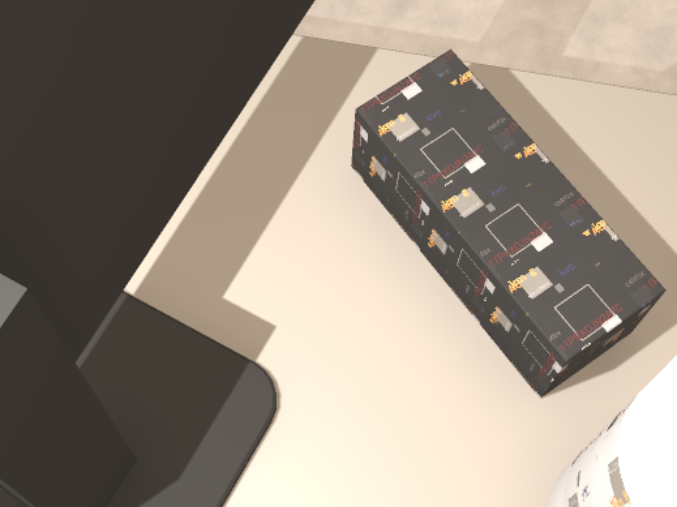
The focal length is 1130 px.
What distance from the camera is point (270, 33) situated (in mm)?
586

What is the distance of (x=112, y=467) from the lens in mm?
595

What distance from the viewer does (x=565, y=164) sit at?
0.724 meters

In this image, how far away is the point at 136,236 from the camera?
1.780ft

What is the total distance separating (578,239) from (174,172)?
0.740 ft

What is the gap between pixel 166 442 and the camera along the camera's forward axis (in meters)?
0.639

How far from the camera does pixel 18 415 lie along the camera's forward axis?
1.424 ft

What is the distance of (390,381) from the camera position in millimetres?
667

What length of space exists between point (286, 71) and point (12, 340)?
39.1cm

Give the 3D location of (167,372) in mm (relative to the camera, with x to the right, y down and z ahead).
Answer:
(-99, 69, 655)

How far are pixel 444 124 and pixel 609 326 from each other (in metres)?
0.146

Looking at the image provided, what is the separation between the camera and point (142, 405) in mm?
647

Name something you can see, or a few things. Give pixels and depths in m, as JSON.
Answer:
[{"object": "box", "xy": [500, 223], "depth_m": 0.627}]

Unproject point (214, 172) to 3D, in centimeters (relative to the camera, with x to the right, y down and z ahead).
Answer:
(-7.9, -5.1, 71.7)
